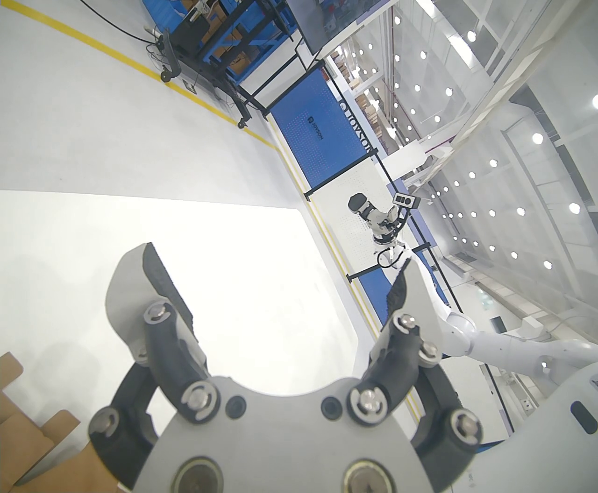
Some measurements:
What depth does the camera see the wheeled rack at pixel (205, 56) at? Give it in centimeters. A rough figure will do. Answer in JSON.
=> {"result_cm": 198}
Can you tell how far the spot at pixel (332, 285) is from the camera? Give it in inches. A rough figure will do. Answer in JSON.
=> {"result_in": 35}
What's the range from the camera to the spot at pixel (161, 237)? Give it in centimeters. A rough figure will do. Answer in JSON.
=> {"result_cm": 33}
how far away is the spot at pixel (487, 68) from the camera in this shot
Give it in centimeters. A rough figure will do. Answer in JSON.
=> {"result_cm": 317}
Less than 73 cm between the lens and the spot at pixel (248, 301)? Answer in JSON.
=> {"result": true}
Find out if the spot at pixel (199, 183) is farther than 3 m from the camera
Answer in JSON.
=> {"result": false}
